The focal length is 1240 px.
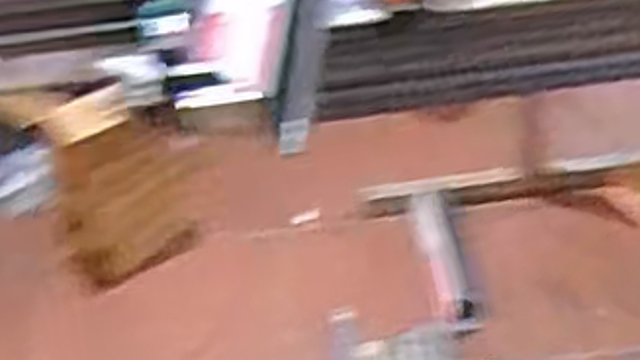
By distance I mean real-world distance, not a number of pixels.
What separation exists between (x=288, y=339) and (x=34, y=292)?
0.415 metres

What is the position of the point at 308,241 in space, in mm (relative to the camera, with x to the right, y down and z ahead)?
(-17, 91, 1882)

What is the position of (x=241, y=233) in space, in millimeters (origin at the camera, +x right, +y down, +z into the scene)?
(-117, 80, 1900)

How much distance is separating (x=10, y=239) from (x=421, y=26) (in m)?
1.164

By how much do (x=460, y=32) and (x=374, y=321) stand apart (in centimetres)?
92.4

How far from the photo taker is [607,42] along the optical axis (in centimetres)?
98.1

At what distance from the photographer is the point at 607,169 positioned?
2.183 metres

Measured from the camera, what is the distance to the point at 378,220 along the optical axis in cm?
186.1

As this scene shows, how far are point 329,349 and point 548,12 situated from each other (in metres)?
0.946

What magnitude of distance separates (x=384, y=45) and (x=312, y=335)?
927mm

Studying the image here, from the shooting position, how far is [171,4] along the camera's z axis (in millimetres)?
996

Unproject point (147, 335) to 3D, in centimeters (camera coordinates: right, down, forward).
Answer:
(-25.4, 22.9, 189.6)

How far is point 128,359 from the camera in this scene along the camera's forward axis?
6.217 feet

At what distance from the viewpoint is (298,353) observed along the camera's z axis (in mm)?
1830

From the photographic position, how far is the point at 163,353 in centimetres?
188.5

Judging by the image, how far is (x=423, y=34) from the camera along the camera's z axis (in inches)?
37.87

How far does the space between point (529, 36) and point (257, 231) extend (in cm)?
98.2

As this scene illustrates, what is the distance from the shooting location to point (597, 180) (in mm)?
2189
